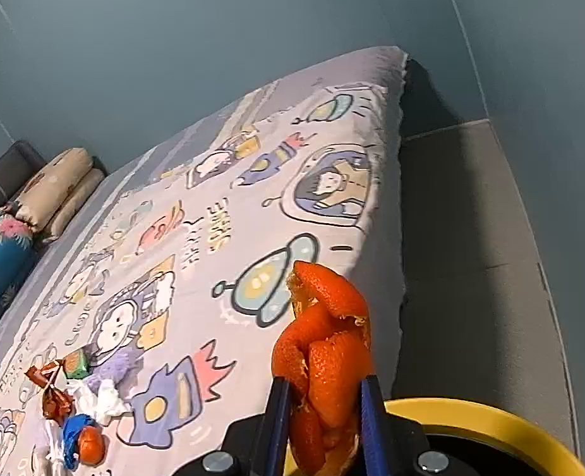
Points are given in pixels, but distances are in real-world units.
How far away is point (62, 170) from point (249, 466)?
228.8cm

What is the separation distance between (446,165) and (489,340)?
2.638 ft

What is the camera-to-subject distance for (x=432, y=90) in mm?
1504

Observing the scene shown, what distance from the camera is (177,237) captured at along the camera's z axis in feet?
2.710

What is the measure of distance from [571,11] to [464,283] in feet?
2.631

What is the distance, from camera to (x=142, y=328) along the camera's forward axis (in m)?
0.638

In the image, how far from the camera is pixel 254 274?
1.880ft

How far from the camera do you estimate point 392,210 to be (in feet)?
2.356

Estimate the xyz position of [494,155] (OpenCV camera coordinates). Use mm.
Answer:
(746, -333, 1302)

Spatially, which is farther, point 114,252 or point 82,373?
point 114,252

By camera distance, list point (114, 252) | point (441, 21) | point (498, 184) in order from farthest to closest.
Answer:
point (441, 21), point (498, 184), point (114, 252)

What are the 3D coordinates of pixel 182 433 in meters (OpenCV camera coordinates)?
(-0.135, 0.225, 0.405)

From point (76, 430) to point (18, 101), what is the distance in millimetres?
2449

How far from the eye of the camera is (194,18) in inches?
59.79

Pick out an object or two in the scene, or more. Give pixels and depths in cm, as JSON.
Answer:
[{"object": "grey floor strip", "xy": [465, 282], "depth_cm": 94.8}]

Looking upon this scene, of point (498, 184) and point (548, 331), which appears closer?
point (548, 331)

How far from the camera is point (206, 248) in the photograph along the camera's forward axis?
714 mm

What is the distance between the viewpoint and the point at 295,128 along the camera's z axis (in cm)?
95.7
